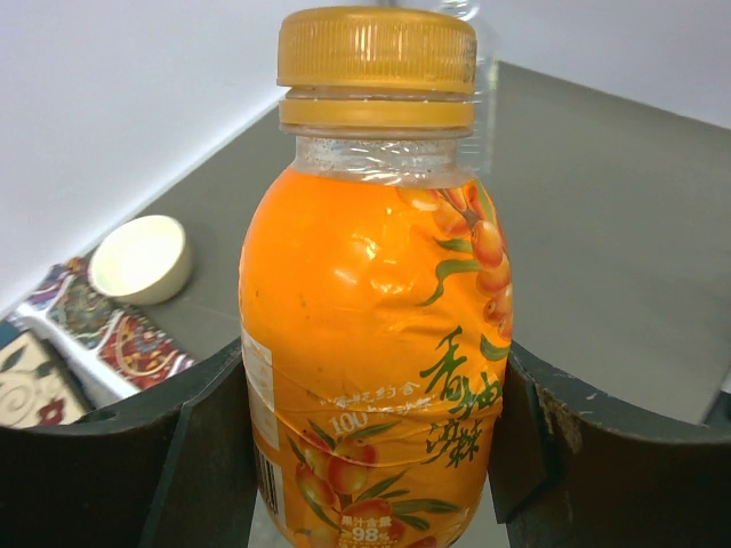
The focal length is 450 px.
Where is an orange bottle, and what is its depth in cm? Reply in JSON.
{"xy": [366, 331], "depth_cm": 7.8}
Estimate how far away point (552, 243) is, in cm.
50.8
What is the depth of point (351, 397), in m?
0.082
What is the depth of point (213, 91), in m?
0.686
